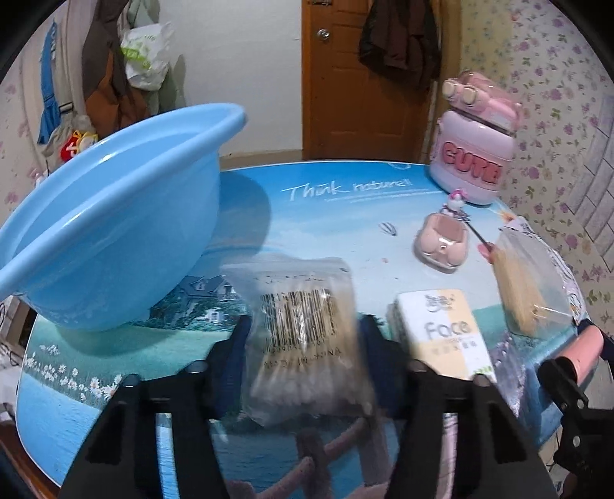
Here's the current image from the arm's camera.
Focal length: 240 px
Given point 312,340 and point 351,69, the farther one from the lens is point 351,69.
In the real scene, point 328,70 and point 182,224 are separated by 149 cm, point to point.
A straight line from point 351,69 to point 312,340 would be 156 cm long.
Point 182,224 appears at a camera distance of 11 cm.
